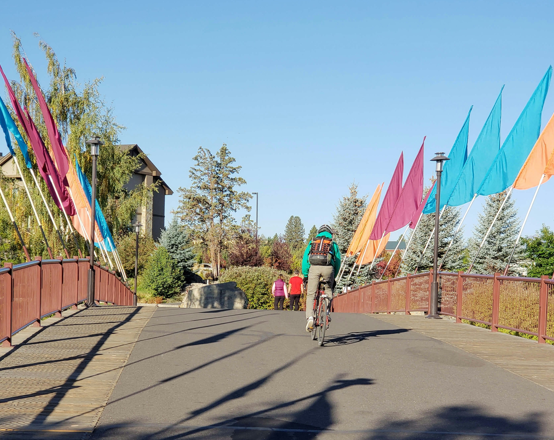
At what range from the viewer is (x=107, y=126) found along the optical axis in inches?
1320

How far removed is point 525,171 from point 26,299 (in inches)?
514

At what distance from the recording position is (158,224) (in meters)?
68.8

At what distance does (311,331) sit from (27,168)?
25.0m

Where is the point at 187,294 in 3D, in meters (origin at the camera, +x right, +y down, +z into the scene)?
(-4.58, 3.84, 30.83)

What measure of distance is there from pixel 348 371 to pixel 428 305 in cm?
909

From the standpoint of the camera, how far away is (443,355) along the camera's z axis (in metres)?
9.01

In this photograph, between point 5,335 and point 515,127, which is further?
point 515,127

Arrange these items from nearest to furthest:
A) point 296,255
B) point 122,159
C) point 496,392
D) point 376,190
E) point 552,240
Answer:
1. point 496,392
2. point 376,190
3. point 122,159
4. point 552,240
5. point 296,255

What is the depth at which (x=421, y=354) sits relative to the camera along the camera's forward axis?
29.5 ft

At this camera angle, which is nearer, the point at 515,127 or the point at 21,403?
the point at 21,403

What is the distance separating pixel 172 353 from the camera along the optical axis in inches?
335

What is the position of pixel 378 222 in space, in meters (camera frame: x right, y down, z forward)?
(4.34, 0.11, 25.58)

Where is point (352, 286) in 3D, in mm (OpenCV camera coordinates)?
(5230, 4648, 41733)

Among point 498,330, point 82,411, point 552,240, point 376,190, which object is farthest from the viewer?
point 552,240

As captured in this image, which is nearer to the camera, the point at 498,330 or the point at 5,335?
the point at 5,335

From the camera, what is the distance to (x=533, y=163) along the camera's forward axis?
52.8 ft

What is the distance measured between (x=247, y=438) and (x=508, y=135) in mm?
16214

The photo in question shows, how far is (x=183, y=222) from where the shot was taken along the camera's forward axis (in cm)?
6509

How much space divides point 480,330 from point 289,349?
5153 mm

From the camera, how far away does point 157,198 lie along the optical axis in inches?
2699

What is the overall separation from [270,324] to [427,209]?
1506 cm

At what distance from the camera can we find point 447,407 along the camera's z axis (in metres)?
5.90
